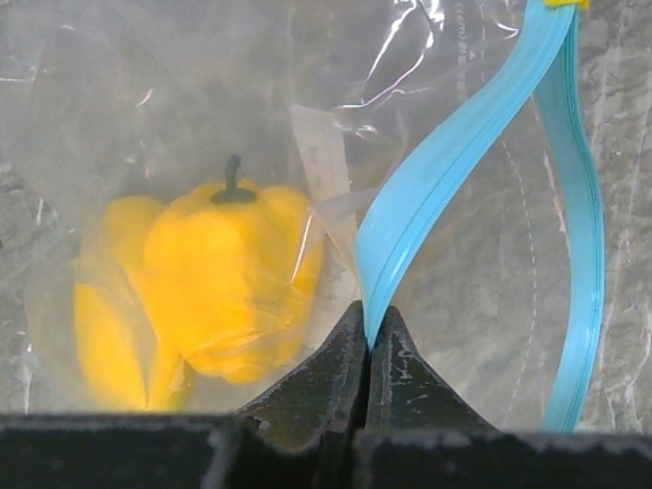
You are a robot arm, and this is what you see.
### Tell me the distance from the viewpoint to the zip-top bag near (234, 78). Give it in cm.
approximately 34.2 cm

### What's the distance to the zipper near (466, 133) from the camera position, in cm?
approximately 12.3 cm

### Need the closer of the spot at pixel (149, 241) and the spot at pixel (610, 354) to the camera.
the spot at pixel (149, 241)

### What's the camera depth reading for the spot at pixel (365, 19), in cm?
approximately 33.4 cm

### which of the spot at pixel (163, 292) and the spot at pixel (149, 201) does the camera see from farther away
the spot at pixel (149, 201)

### Find how much deeper the spot at pixel (457, 228) is than the spot at pixel (248, 230) in this image. Give it in cm.
approximately 9.4 cm

